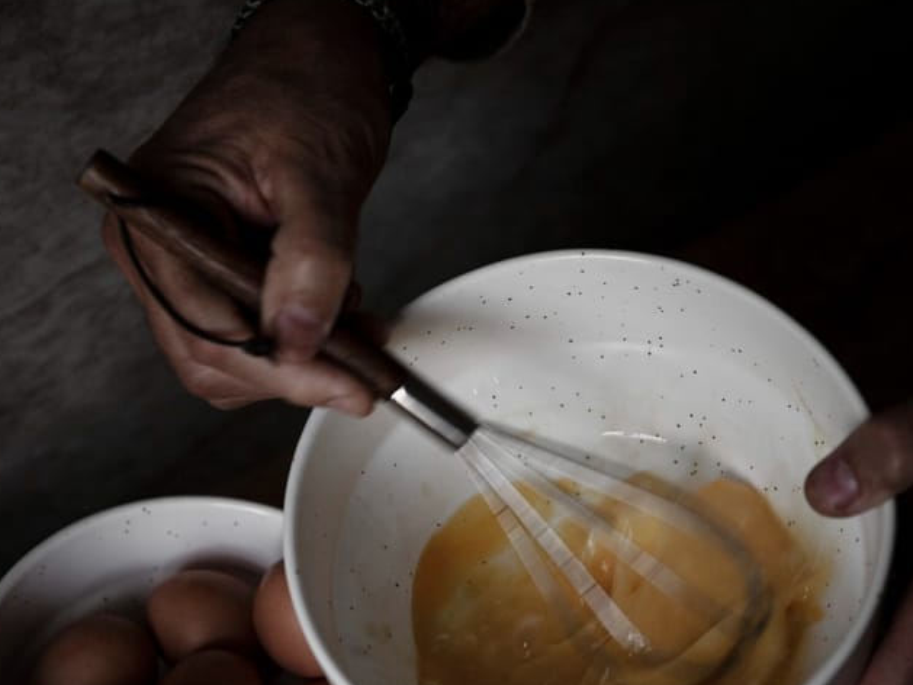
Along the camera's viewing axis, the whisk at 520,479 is 88.0 cm out.
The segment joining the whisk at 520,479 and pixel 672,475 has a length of 5.8 cm.
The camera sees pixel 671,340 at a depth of 88.4 cm.
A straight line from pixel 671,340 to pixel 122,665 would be 23.4 cm long.
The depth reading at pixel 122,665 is 87.0 cm.
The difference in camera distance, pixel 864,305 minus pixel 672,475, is 15.6 cm.
